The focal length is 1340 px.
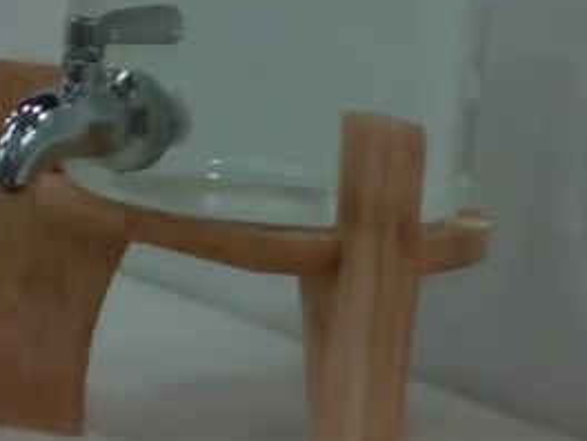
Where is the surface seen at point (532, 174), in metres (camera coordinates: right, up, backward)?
(0.105, 0.020, -0.595)

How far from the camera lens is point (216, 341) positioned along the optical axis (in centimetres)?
69.4

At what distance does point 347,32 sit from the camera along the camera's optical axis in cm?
43.1

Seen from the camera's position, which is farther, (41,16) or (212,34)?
(41,16)

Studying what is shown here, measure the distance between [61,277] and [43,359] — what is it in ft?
0.11

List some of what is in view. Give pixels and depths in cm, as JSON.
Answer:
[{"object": "faucet", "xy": [87, 110], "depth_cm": 42.6}]

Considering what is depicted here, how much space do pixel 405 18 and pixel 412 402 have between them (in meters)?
0.24

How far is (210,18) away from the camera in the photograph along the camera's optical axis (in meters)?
0.43

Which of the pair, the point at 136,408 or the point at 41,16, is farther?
the point at 41,16

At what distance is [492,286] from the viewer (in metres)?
0.62

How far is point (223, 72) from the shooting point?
43.4cm

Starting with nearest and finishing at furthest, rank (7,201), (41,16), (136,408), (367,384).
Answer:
(367,384), (7,201), (136,408), (41,16)

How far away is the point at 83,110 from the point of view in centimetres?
42.5

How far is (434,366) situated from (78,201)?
23.6 centimetres

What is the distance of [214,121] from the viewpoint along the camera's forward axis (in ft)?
1.44

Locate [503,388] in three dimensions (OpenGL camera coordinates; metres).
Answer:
(0.095, -0.076, -0.614)

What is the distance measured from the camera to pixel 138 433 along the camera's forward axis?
543 mm

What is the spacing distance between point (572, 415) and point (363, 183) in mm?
222
